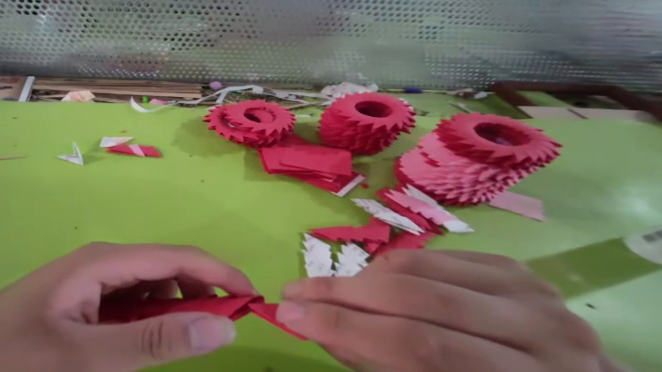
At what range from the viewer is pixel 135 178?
0.291 meters

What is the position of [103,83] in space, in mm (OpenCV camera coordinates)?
(-350, -220, 405)

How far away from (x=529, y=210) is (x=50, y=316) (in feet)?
1.456

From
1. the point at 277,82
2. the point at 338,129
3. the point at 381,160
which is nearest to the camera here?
the point at 338,129

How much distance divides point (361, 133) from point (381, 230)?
0.481 ft

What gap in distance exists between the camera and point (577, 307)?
346 millimetres

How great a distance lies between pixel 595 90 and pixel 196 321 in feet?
2.838

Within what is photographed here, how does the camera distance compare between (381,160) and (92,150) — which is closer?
(92,150)

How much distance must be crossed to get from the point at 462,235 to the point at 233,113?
288mm

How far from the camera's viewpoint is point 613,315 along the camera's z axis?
34.8 centimetres

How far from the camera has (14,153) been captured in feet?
0.843

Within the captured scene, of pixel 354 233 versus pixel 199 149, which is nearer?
pixel 354 233

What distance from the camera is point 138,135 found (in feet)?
1.110

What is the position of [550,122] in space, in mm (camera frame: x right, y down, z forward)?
(292, -127, 599)

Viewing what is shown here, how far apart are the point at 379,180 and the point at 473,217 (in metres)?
0.095

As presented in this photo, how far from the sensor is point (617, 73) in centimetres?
106.7

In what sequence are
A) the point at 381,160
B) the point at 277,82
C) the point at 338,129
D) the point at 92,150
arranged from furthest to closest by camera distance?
1. the point at 277,82
2. the point at 381,160
3. the point at 338,129
4. the point at 92,150

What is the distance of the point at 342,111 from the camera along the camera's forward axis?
1.293 ft

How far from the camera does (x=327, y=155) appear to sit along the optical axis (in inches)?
15.27

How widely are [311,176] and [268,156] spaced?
0.183 ft

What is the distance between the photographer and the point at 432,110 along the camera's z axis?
1.978 feet

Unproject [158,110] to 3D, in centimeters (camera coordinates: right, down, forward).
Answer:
(-22.9, -14.1, 38.1)
